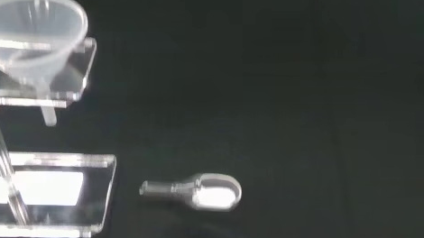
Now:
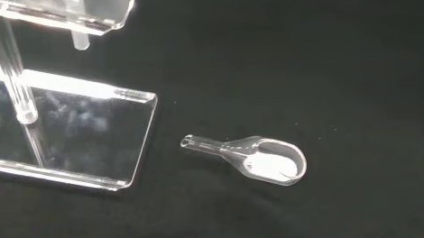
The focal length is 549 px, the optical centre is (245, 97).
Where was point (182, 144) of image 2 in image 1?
[140, 191]
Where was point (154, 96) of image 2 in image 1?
[114, 156]
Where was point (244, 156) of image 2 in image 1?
[192, 193]
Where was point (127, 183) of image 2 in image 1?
[99, 227]
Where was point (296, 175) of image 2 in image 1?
[235, 200]
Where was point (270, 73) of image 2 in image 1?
[207, 127]
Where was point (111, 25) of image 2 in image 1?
[71, 98]
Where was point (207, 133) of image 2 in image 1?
[160, 181]
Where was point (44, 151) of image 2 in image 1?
[28, 212]
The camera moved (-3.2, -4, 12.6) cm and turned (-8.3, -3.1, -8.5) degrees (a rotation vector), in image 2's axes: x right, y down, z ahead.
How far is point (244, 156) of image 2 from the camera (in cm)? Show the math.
In image 1: (192, 193)
Lens distortion: small
Without the rotation = (192, 193) rotated by (8.3, 3.1, 8.5) degrees = (215, 106)
Shift in y = 106 − 156 = -50 px
Pixels from centre = 106 − 97 = 9 px
Depth = (focal length × move down − pixels from centre × move ahead) / shift = (549 × (-4) − 9 × 12.6) / (-50) = (-2196 − 113.4) / (-50) = -2309.4 / (-50) = 46.2 cm
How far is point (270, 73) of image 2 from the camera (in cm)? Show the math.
In image 1: (207, 127)
Lens distortion: small
Without the rotation = (207, 127) rotated by (8.3, 3.1, 8.5) degrees = (239, 44)
Shift in x = 239 − 270 = -31 px
Pixels from centre = 239 − 245 = -6 px
Depth = (focal length × move right − pixels from centre × move ahead) / shift = (549 × (-3.2) − (-6) × 12.6) / (-31) = (-1756.8 − (-75.6)) / (-31) = -1681.2 / (-31) = 54.2 cm
